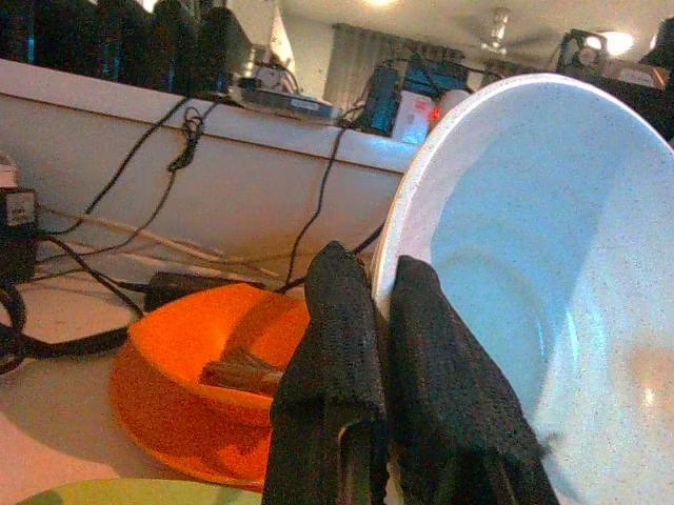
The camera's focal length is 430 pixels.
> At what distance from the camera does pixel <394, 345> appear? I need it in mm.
73 millimeters
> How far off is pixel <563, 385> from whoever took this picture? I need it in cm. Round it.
16 centimeters
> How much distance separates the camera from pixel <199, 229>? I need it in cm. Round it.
52 centimeters
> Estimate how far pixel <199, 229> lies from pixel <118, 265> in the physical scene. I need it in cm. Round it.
11 centimeters
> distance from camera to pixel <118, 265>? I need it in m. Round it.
0.52 meters
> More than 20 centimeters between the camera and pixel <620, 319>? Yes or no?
no
